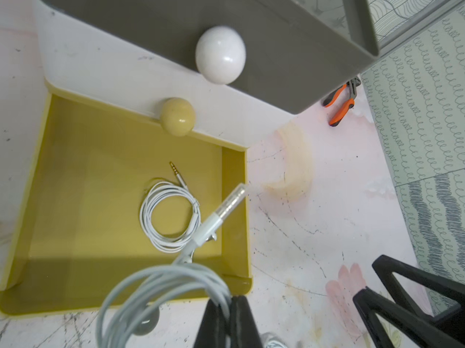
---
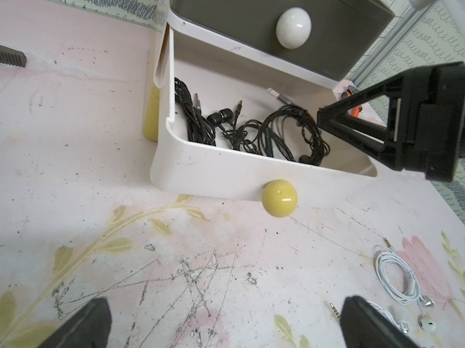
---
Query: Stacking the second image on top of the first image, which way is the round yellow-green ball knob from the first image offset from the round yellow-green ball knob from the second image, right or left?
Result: left
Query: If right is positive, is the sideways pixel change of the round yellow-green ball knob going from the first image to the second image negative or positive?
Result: positive
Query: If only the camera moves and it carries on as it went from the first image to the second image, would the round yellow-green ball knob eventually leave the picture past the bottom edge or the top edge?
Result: the bottom edge
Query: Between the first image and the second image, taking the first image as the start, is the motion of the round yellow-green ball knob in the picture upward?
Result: no
